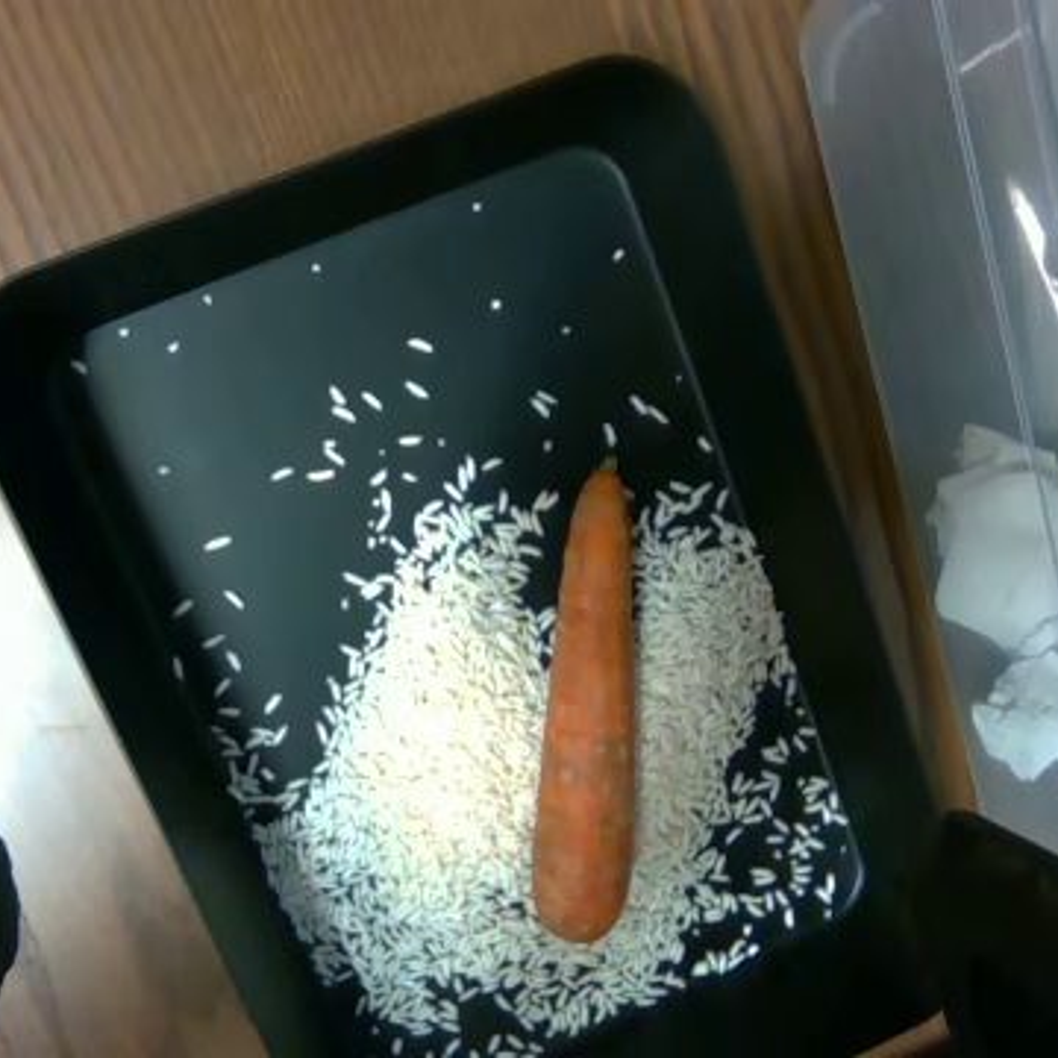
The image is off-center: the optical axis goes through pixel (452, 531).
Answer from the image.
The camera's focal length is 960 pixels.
Question: Give the position of the carrot in the camera frame (x right, y down, z forward), in centimeters.
Answer: [3.6, 4.7, 25.7]

